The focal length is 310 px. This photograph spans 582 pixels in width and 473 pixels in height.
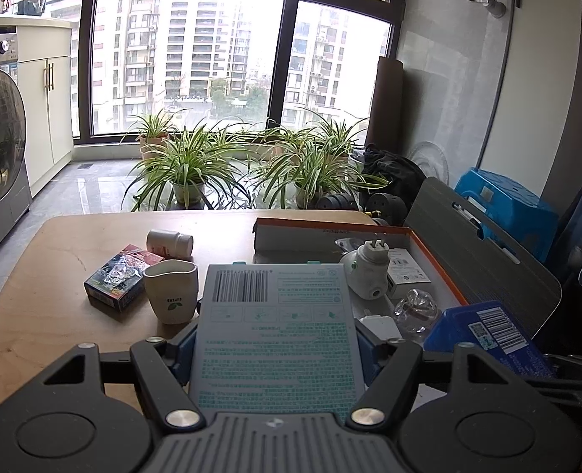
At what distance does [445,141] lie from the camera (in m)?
1.41

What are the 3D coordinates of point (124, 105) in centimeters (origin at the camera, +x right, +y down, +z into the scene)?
(-100.0, -81.9, 160.5)

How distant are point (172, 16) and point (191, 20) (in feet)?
0.40

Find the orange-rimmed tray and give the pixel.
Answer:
[441,269]

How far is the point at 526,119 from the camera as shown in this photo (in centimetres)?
89.9

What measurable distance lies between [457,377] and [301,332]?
0.06m

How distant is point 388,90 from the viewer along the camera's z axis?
159.7 cm

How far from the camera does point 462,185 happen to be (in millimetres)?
846

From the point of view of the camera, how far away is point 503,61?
3.141 feet

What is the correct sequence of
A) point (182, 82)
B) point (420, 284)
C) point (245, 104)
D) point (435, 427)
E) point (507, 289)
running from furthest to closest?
point (245, 104), point (182, 82), point (507, 289), point (420, 284), point (435, 427)

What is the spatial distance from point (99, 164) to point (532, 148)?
2177 millimetres

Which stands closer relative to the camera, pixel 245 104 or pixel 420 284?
pixel 420 284

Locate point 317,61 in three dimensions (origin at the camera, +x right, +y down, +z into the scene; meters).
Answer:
(0.171, -1.085, 1.732)

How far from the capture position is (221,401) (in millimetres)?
93

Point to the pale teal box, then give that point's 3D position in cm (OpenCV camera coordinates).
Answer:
(276, 336), at (-0.5, 3.7, 11.3)

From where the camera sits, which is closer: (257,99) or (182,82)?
(182,82)

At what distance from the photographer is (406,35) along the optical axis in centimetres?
161.2

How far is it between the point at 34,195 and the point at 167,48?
1.10 metres

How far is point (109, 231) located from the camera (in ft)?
1.35
